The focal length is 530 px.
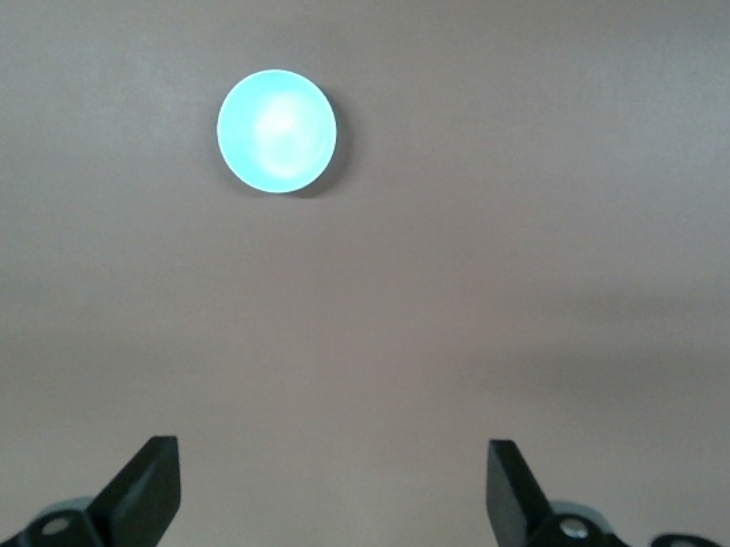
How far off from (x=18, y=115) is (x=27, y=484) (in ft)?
1.463

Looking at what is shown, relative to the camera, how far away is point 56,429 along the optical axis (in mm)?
643

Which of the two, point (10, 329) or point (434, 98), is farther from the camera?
point (10, 329)

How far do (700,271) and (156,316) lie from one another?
0.611 metres

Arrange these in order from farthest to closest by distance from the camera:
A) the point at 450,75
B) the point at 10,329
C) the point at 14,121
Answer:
the point at 10,329, the point at 14,121, the point at 450,75

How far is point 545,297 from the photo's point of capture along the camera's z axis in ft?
1.894

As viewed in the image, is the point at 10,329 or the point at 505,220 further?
the point at 10,329

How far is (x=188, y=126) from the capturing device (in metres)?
0.564

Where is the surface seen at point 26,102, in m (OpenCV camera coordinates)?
(-0.370, -0.188, 0.569)

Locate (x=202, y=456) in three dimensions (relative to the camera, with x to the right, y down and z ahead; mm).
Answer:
(-196, 222, 639)

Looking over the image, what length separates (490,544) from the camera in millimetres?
640

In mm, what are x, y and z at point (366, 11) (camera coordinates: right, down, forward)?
(2, -270, 531)

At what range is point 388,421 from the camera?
0.616 meters

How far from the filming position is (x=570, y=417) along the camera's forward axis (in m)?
0.602

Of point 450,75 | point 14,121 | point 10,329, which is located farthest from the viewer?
point 10,329

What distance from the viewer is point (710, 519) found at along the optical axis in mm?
616

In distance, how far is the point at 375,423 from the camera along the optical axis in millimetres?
618

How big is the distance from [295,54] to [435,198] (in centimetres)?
21.1

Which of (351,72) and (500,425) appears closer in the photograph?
(351,72)

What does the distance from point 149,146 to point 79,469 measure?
40.5 centimetres

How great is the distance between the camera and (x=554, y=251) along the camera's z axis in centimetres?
56.7

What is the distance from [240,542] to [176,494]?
58.0cm

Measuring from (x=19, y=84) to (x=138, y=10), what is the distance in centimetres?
15.7
